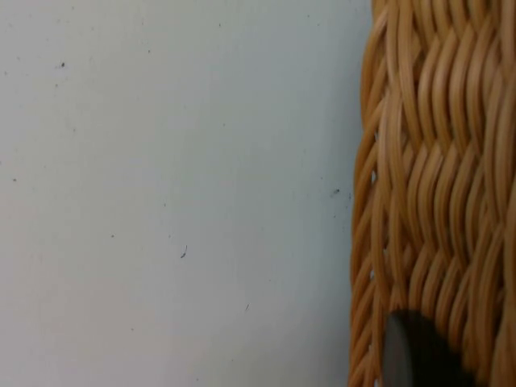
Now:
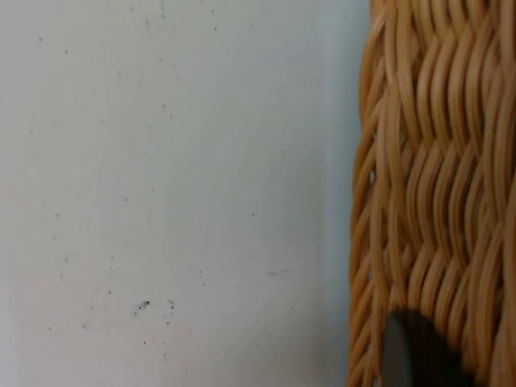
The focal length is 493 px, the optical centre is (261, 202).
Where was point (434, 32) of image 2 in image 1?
moved
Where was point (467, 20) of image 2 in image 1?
moved
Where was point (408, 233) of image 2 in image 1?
moved
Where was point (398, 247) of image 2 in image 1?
moved
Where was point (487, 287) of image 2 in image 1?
moved
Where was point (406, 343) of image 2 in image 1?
on the gripper
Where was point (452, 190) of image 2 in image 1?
moved
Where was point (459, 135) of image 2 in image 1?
moved
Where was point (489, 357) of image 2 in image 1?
on the gripper
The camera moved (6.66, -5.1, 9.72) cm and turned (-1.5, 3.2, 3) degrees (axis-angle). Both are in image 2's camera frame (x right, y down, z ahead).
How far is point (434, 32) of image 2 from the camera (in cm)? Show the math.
In image 1: it moved, so can't triangulate
Depth ≈ 11.8 cm
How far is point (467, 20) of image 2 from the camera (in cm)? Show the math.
In image 1: it moved, so can't triangulate
Depth ≈ 11.1 cm
